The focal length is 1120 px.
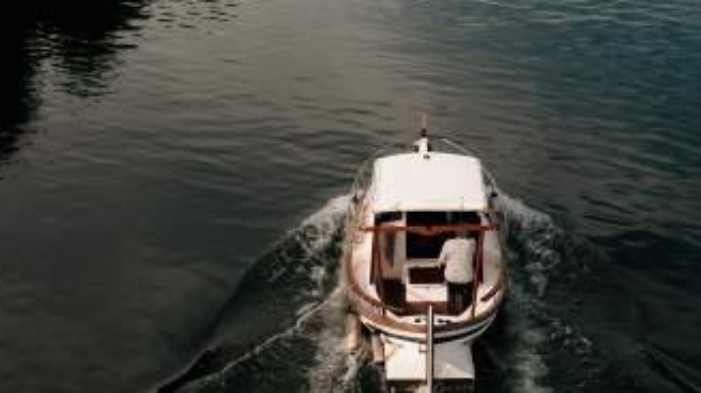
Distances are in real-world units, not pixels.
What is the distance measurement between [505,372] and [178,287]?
461 inches

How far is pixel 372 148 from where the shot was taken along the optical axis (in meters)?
46.5

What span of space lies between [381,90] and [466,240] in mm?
22497

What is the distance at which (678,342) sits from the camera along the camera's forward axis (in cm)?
3234

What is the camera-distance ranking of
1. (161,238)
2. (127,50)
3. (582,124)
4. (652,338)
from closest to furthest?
1. (652,338)
2. (161,238)
3. (582,124)
4. (127,50)

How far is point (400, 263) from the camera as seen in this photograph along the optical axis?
33224mm

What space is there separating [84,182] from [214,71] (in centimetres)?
1355

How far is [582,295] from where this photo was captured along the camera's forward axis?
113ft

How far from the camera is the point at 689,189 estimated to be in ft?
141

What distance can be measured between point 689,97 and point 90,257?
1150 inches

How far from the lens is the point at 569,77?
179 ft

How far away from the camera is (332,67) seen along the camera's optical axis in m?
55.8

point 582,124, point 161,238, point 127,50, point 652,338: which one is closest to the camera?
point 652,338

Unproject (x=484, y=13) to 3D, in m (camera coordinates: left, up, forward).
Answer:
(-7.67, 10.51, 63.84)

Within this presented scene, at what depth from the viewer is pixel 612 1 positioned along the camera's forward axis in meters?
66.3

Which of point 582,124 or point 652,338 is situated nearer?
point 652,338

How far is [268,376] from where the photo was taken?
96.6 ft

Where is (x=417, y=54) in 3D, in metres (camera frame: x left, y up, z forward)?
(-3.45, 7.30, 57.37)

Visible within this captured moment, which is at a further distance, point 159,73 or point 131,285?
point 159,73

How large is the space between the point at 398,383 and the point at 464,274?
4.14 m

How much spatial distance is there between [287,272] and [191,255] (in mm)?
3693

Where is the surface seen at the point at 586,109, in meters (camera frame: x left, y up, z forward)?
(-10.81, 3.95, 50.73)

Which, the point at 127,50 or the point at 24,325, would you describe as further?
the point at 127,50
